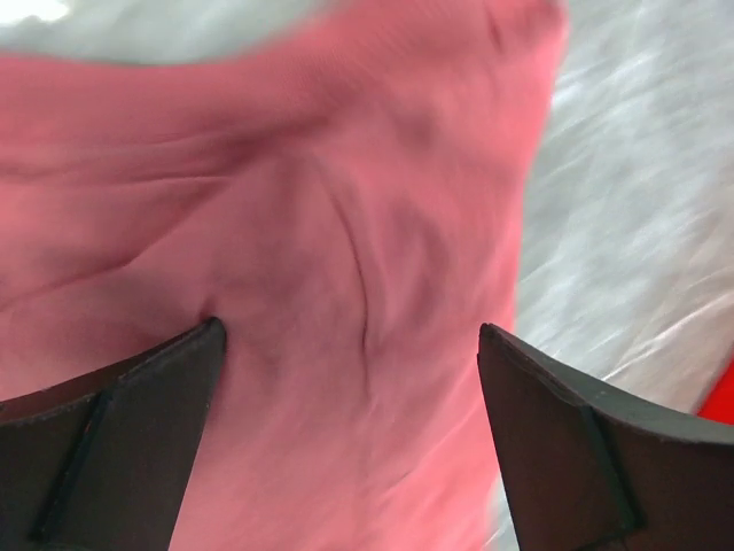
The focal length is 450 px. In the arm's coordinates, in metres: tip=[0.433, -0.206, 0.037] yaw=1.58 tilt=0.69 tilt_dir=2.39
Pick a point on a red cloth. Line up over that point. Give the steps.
Red cloth: pixel (314, 189)
Where the gripper would land: (323, 308)
Error right in the image ≈ -0.003 m
Error up in the image ≈ 0.043 m
Image right, in the arm's axes = (cos(yaw), sin(yaw)) = (cos(1.58), sin(1.58)) = (-0.009, 1.000)
Image up, in the arm's axes = (-sin(yaw), cos(yaw)) = (-1.000, -0.009)
Move = error right × image right + error up × image up = -0.003 × (-0.009, 1.000) + 0.043 × (-1.000, -0.009) = (-0.043, -0.003) m
Target = tip + move = (0.433, -0.206) + (-0.043, -0.003) = (0.390, -0.209) m
Distance to move = √((-0.043)² + (-0.003)²) = 0.043 m
Lined up to begin with (within 0.02 m)? 0.043 ≥ 0.02, so no
